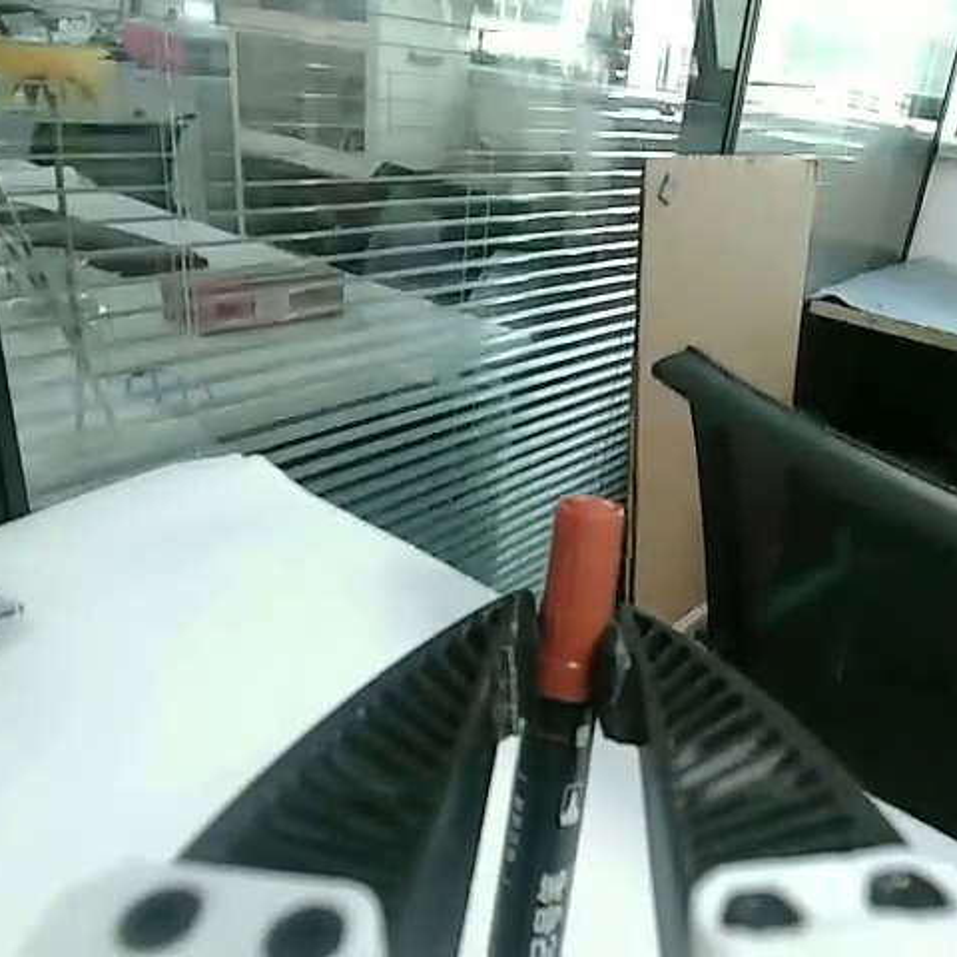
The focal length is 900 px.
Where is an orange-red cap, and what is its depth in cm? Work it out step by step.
Position in the image: (583, 561)
Endpoints: (564, 703), (594, 495)
Size in pixels = sqrt((594 - 564)^2 + (703 - 495)^2) = 210 px
Real size ≈ 3.1 cm
Depth = focal length * real size / size in pixels = 900 * 3.1 / 210 = 13.3 cm
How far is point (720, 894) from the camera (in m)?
0.076
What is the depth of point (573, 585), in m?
0.132
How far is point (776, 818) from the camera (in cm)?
8.8
